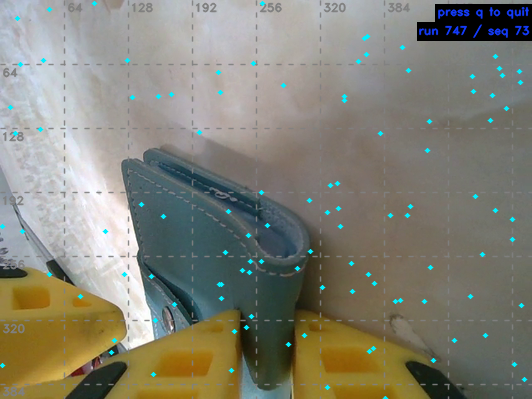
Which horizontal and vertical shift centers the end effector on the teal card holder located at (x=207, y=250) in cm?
Left by 1.6 cm and up by 2.3 cm.
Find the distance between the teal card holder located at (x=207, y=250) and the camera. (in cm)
8.7 cm.
